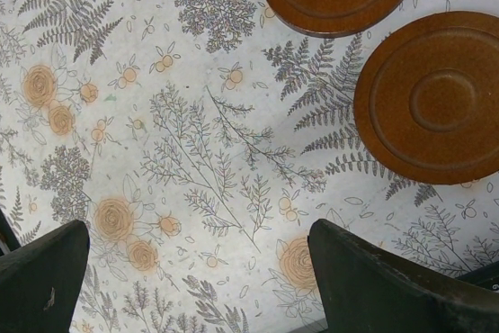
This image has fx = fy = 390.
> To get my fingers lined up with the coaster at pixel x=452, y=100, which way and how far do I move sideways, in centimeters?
right by 16.4 centimeters
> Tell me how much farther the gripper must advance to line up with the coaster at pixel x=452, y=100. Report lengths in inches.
4.6 inches
